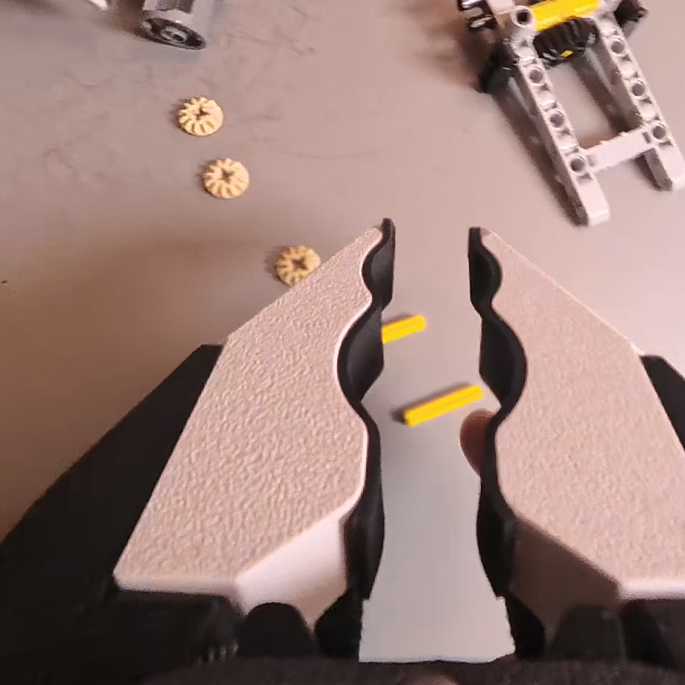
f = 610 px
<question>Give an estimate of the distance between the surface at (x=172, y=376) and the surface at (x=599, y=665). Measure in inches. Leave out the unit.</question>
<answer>2.6</answer>
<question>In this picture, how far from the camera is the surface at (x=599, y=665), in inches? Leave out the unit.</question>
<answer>2.1</answer>
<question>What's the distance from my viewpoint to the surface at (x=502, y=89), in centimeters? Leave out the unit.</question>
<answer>19.7</answer>
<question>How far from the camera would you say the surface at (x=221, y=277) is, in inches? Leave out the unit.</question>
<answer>7.4</answer>
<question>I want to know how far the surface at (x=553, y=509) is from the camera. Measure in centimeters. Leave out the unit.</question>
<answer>7.0</answer>
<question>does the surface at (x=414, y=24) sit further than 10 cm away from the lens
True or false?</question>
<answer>True</answer>
